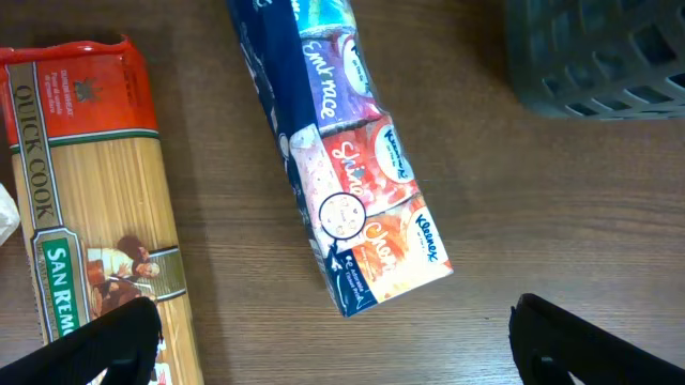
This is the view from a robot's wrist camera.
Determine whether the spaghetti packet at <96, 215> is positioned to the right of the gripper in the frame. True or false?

False

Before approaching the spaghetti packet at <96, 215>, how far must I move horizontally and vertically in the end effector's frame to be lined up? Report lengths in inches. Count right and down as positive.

[-5.8, 1.2]

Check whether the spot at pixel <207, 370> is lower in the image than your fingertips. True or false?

True

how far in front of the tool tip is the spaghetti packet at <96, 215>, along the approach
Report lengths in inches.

4.3

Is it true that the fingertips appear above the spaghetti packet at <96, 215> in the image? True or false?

False

